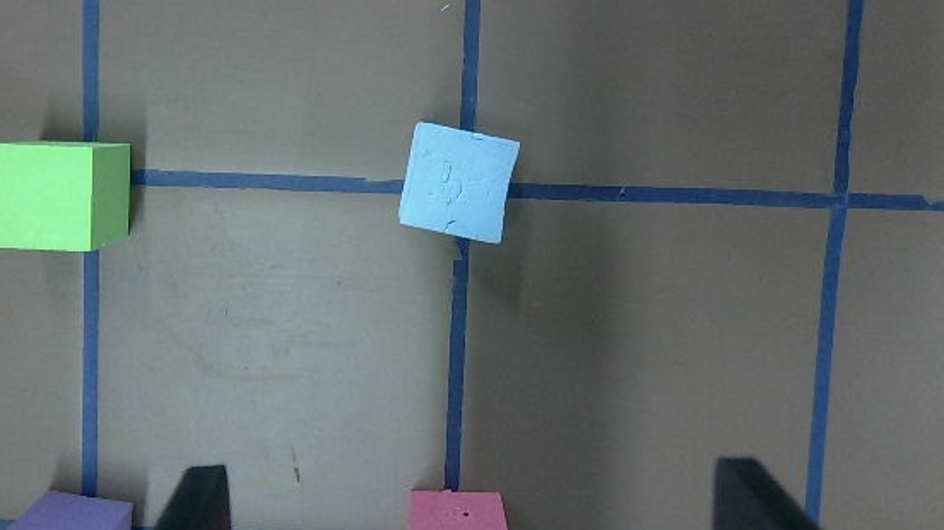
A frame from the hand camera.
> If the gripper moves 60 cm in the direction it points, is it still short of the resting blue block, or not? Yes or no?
No.
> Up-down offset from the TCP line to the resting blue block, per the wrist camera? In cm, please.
Up by 4.0 cm.
